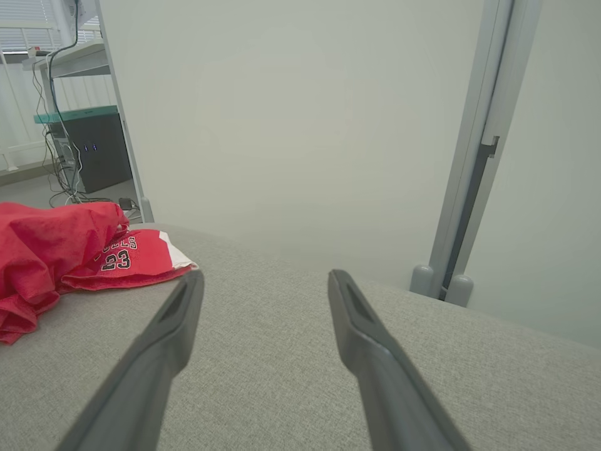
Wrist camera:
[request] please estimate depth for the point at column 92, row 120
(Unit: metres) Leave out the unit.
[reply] 1.893
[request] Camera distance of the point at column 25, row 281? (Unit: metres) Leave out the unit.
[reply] 0.267
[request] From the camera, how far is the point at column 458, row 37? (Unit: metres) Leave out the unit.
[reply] 0.531
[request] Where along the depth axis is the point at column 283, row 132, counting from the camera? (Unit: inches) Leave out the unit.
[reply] 29.1
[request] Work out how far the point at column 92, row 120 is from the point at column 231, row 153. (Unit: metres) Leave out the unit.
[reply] 1.649
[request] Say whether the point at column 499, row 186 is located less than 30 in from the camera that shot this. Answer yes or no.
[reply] yes
